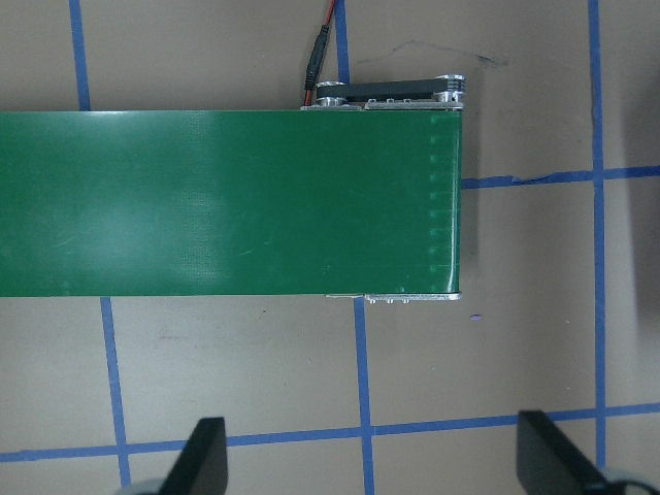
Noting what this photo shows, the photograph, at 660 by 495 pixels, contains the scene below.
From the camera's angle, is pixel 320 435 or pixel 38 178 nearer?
pixel 38 178

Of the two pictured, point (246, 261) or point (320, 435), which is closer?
point (246, 261)

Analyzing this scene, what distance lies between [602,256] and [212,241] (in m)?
0.369

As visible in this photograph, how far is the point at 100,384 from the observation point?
465 mm

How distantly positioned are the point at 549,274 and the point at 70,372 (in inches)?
18.77

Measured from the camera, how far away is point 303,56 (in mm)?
437

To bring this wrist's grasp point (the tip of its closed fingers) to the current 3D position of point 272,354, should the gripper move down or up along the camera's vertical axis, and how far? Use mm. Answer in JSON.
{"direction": "down", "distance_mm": 48}

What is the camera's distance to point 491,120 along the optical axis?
17.65 inches

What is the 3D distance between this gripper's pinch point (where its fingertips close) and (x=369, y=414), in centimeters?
33.5

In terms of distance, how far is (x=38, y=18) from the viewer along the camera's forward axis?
427mm

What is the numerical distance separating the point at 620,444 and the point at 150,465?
1.570ft

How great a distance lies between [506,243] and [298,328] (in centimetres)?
21.8

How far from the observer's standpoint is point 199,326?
0.462 m

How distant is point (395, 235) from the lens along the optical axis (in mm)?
389

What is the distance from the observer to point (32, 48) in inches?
16.90

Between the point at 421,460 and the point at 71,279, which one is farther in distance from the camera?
the point at 421,460

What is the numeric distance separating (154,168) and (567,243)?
0.384 m

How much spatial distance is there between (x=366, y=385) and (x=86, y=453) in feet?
0.944

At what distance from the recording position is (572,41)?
44.3 centimetres

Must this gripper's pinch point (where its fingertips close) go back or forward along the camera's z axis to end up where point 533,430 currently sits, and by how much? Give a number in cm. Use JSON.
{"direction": "back", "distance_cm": 2.6}

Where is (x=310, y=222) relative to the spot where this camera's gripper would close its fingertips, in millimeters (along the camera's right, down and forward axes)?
(-31, -78, 227)

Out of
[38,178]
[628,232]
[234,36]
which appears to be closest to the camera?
[38,178]

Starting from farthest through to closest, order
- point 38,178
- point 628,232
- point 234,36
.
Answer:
point 628,232, point 234,36, point 38,178

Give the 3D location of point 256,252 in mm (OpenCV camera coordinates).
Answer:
(-65, 6, 388)

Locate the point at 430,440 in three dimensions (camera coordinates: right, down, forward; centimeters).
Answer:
(9.5, 19.8, 48.1)

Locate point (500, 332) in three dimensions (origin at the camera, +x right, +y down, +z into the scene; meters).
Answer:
(0.162, 0.087, 0.470)

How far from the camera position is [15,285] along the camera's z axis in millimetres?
383
